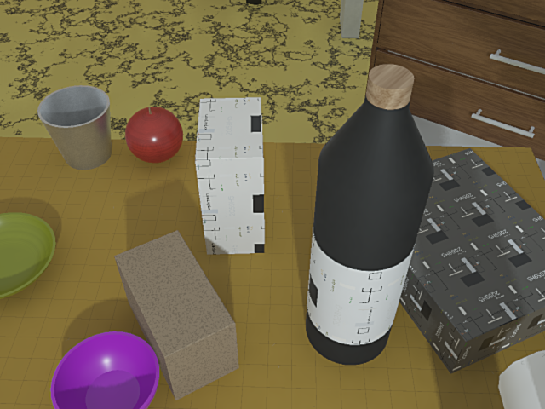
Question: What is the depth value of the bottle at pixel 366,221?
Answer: Approx. 16.8 inches

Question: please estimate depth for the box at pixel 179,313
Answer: Approx. 20.6 inches

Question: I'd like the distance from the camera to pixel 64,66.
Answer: Approx. 92.2 inches

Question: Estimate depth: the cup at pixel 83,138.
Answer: Approx. 28.8 inches

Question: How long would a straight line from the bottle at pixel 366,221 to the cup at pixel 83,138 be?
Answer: Approx. 17.5 inches

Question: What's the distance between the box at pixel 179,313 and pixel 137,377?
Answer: Approx. 3.7 inches

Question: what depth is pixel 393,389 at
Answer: Approx. 22.1 inches

